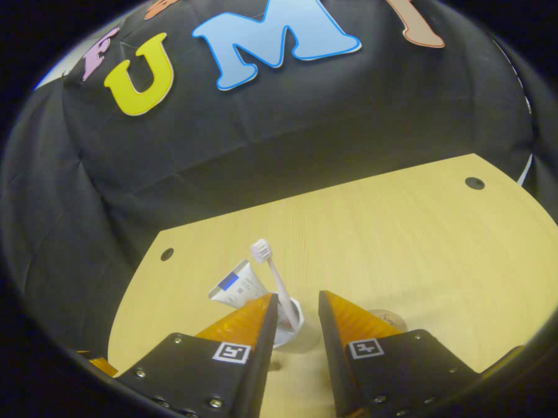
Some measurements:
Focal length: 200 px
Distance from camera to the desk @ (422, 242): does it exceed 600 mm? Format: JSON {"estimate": false}
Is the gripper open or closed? Open
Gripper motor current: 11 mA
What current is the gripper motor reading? The gripper motor current reads 11 mA.
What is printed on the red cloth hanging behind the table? The cloth is black, not red, and it has big colourful letters on it.
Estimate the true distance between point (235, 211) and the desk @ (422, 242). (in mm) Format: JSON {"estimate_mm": 547}
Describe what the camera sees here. A two-fingered gripper with orange pads reaches over a light wood table toward a small container holding a toothbrush and a white tube. Behind the table hangs black fabric with large colourful letters on it.
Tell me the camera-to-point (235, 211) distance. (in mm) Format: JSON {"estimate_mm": 665}
